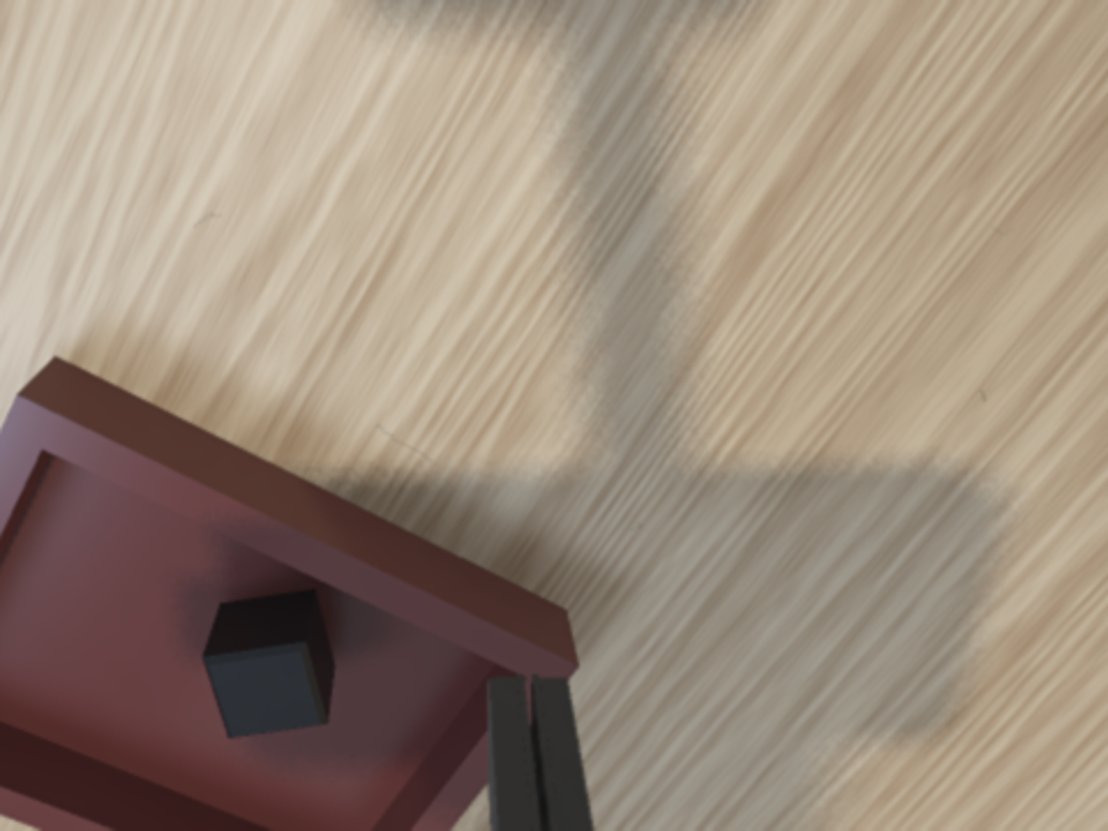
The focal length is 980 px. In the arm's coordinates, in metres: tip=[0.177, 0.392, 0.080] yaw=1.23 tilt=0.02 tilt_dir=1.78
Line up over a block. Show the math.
Block: at (271, 663)
Spot straight below the gripper: (501, 541)
Offset right in the image ~ -0.041 m
Offset up in the image ~ -0.010 m
Image right, in the arm's axes = (cos(yaw), sin(yaw)) = (cos(1.23), sin(1.23)) = (0.334, 0.942)
Image up, in the arm's axes = (-sin(yaw), cos(yaw)) = (-0.942, 0.334)
Move = offset right * image right + offset up * image up = -0.041 * (0.334, 0.942) + (-0.010) * (-0.942, 0.334) = (-0.004, -0.042) m
New position = tip + move = (0.177, 0.392) + (-0.004, -0.042) = (0.173, 0.350) m
Distance to move = sqrt((-0.004)**2 + (-0.042)**2) = 0.042 m
Lined up to begin with (within 0.02 m)? 0.042 >= 0.02, so no
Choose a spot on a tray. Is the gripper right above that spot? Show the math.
Tray: at (132, 612)
Spot straight below the gripper: (501, 541)
Offset right in the image ~ -0.070 m
Offset up in the image ~ -0.012 m
Image right, in the arm's axes = (cos(yaw), sin(yaw)) = (cos(1.23), sin(1.23)) = (0.334, 0.942)
Image up, in the arm's axes = (-sin(yaw), cos(yaw)) = (-0.942, 0.334)
Move = offset right * image right + offset up * image up = -0.070 * (0.334, 0.942) + (-0.012) * (-0.942, 0.334) = (-0.012, -0.070) m
New position = tip + move = (0.177, 0.392) + (-0.012, -0.070) = (0.165, 0.322) m
Distance to move = sqrt((-0.012)**2 + (-0.070)**2) = 0.071 m
Lined up (within 0.02 m)? 0.071 >= 0.02, so no
